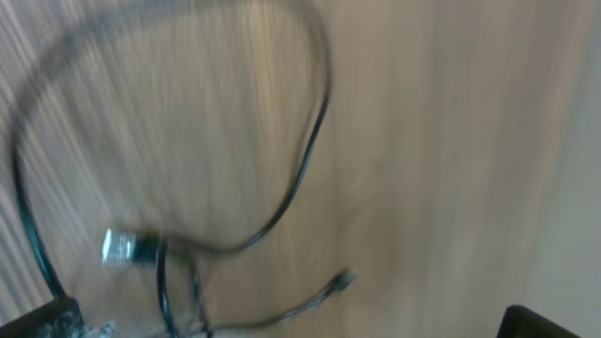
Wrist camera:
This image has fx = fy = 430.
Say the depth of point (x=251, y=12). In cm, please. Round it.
About 21 cm from the camera.
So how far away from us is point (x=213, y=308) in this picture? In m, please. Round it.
Somewhere near 0.27 m.
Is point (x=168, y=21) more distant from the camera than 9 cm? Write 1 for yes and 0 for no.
1
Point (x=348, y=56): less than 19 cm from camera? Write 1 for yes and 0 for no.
0
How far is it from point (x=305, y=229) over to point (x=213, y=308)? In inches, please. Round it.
Best guess: 3 in.
